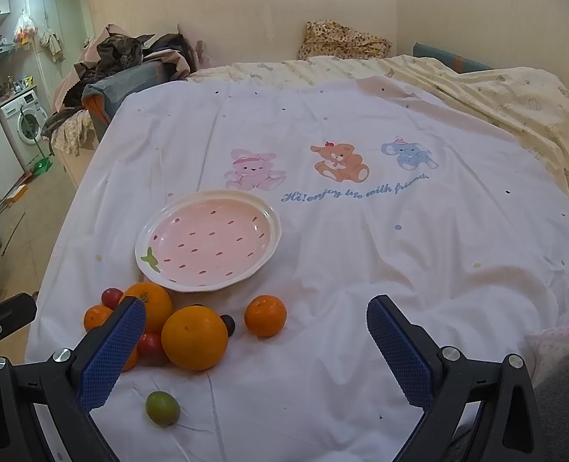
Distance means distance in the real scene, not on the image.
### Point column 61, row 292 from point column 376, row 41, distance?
203.0 centimeters

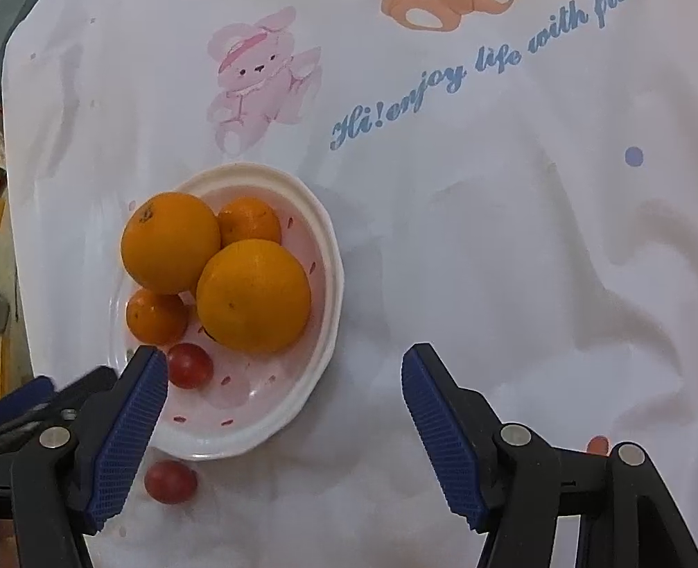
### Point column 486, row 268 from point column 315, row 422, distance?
12.1 centimeters

